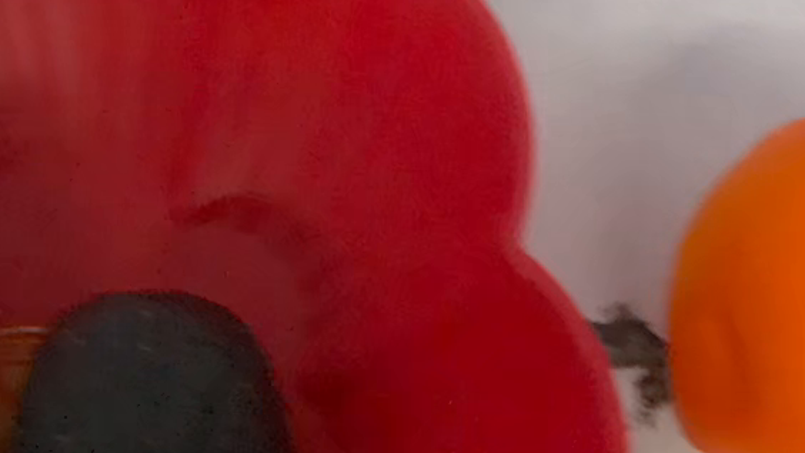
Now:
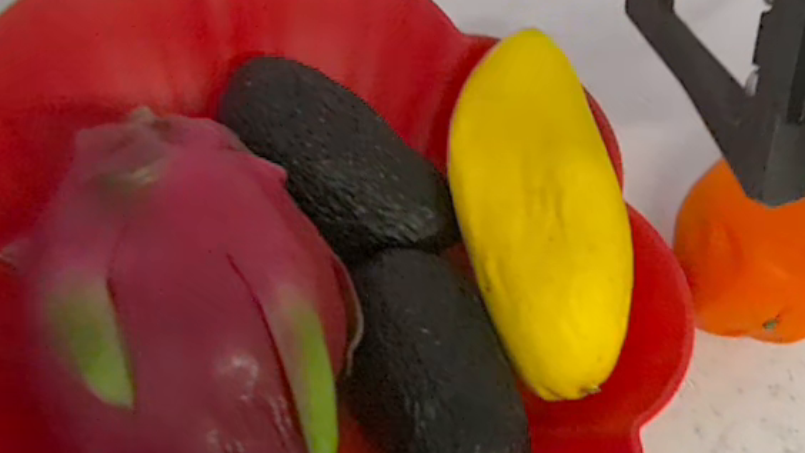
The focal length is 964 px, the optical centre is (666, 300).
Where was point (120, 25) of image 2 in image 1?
out of view
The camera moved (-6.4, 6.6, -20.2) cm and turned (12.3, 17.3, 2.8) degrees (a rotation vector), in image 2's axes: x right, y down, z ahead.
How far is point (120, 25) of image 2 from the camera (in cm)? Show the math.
Same point in image 1: out of view, so can't triangulate
Depth by eye: about 33.0 cm
